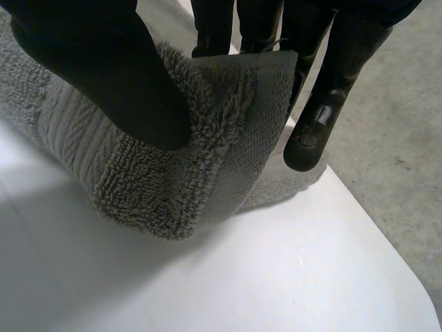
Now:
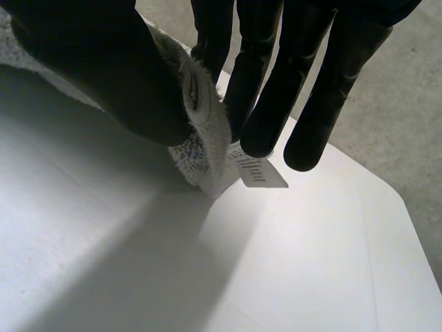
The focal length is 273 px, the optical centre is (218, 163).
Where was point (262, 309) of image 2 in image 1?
out of view
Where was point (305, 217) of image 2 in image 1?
[330, 313]
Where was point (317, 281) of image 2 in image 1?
out of view
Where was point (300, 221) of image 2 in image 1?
[323, 320]
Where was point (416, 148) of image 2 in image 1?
out of view
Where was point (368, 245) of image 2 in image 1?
out of view
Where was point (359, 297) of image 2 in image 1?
out of view
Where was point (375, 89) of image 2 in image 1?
[439, 164]
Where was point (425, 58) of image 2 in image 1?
out of view
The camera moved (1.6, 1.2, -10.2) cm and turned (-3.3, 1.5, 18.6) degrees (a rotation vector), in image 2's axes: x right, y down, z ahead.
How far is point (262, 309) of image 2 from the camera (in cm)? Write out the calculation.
Same point in image 1: out of view, so can't triangulate
Estimated depth ≈ 21.4 cm
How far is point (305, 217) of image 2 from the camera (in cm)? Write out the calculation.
Same point in image 1: (330, 313)
Lens distortion: small
Without the rotation = (330, 313) rotated by (3.3, -1.5, -18.6) degrees = (357, 251)
Disparity in x = 357 - 305 = 52 px
Pixels from centre = 357 - 218 = 139 px
Depth = (focal length * move right - pixels from centre * move ahead) / disparity = (273 * 1.6 - 139 * (-10.2)) / 52 = (436.8 - (-1417.8)) / 52 = 1854.6 / 52 = 35.7 cm
